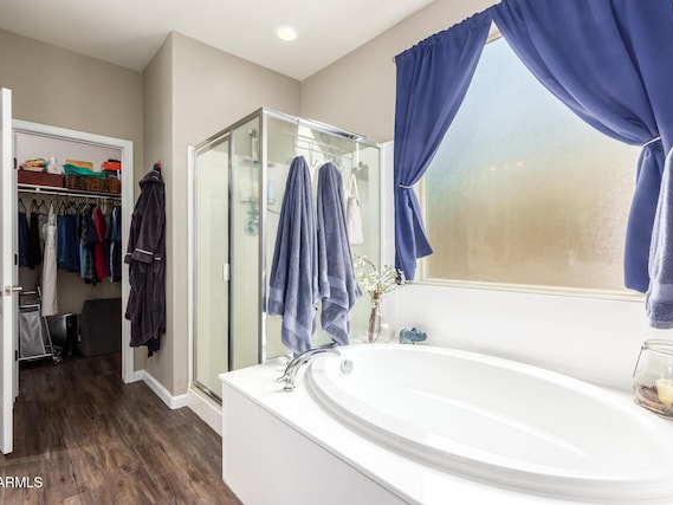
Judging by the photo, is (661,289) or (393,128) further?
(393,128)

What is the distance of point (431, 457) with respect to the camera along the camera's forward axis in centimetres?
101

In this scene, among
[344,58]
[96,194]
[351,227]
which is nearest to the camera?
[351,227]

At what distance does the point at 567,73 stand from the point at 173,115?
7.84ft

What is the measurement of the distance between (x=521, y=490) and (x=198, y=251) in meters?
2.37

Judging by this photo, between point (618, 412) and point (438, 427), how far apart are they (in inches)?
30.9

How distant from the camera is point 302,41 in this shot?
269cm

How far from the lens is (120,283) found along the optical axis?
14.0ft

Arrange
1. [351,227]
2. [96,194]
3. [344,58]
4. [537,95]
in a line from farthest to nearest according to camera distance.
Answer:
[96,194] → [344,58] → [351,227] → [537,95]

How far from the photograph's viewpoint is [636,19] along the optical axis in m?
1.42

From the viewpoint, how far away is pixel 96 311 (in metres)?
3.81

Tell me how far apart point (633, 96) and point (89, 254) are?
4.47 m

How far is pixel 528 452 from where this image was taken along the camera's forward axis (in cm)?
155

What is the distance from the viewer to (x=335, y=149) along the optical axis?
239 centimetres

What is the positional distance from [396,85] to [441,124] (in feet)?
1.64

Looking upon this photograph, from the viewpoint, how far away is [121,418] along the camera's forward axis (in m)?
2.43

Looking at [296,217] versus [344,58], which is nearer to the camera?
[296,217]

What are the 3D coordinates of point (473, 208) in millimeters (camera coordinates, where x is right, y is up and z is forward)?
(807, 258, 2133)

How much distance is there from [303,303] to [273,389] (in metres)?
0.48

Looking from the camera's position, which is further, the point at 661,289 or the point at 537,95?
the point at 537,95

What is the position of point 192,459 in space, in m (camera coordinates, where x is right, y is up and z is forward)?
(-0.78, -1.13, 1.98)

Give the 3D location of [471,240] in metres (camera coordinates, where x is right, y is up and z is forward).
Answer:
(0.80, 0.07, 2.15)

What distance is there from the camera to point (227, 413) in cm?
167
